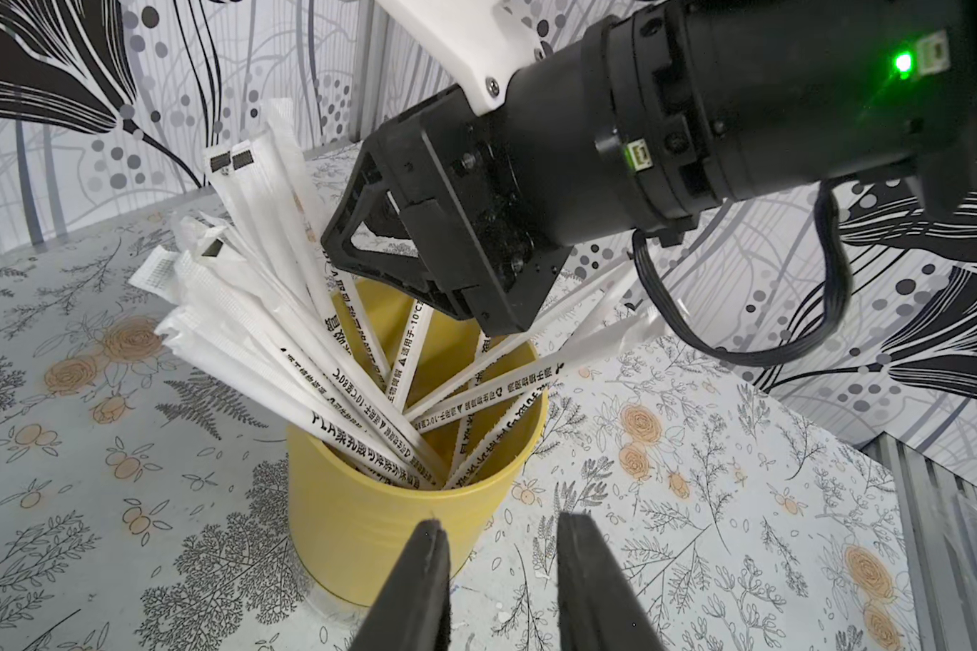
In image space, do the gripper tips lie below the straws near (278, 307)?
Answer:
Yes.
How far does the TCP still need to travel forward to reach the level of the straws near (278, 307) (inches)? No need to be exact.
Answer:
3 in.
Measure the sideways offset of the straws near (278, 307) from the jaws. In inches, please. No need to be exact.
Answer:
3 in to the left.
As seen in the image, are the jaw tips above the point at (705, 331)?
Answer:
No.
